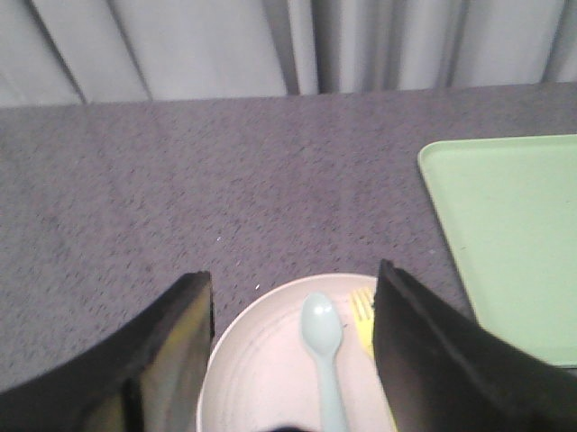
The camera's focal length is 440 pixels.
1. Need to know the nearer one: the pale blue spoon seen at 323,346 or point 42,136.
The pale blue spoon seen at 323,346 is nearer the lens.
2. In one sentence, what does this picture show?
A dark gripper reaches over a pale round plate holding a light blue spoon and a yellow fork, with a light green tray off to the right on a dark speckled surface.
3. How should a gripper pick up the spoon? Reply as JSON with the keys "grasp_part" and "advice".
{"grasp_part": "handle", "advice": "Close the jaws gently across the narrow handle and lift straight up without pressing on the plate."}
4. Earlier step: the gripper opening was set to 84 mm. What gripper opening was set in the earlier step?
84 mm
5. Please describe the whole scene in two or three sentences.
A dark speckled surface holds a pale pinkish plate with a light blue spoon and a yellow fork on it, and a light green tray sits to the right. Two dark, blurry gripper fingers come in from the bottom of the view. Light grey panels stand along the back edge of the surface.
